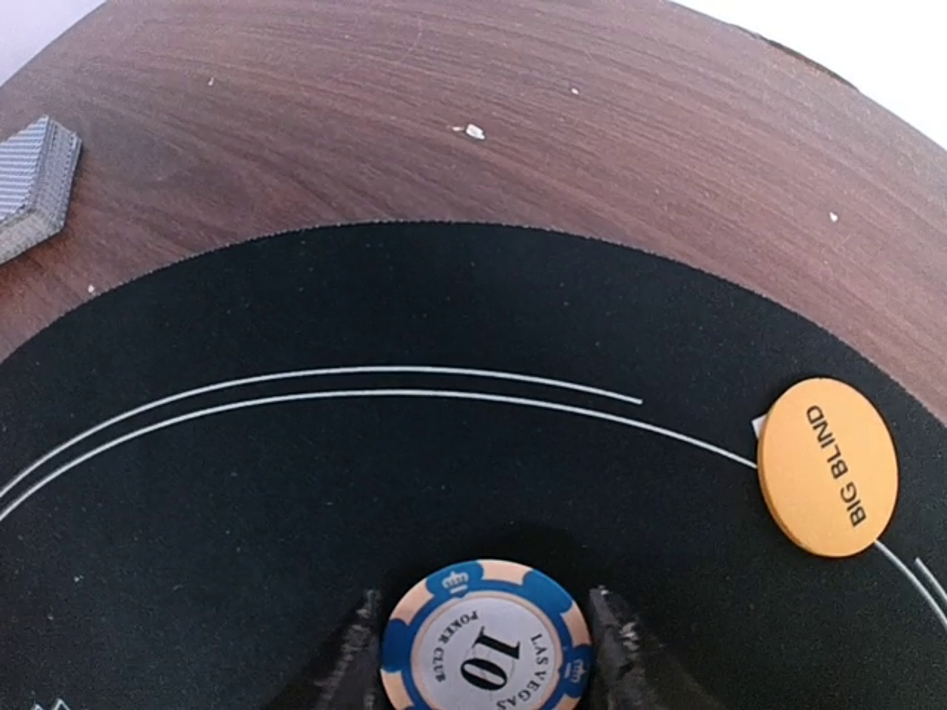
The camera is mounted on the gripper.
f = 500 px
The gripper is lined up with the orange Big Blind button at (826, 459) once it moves 3.5 inches right and 0.7 inches up.
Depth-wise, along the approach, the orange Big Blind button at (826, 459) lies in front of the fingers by 1.0 inches.
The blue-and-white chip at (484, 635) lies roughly 0.3 inches from the fingertips.
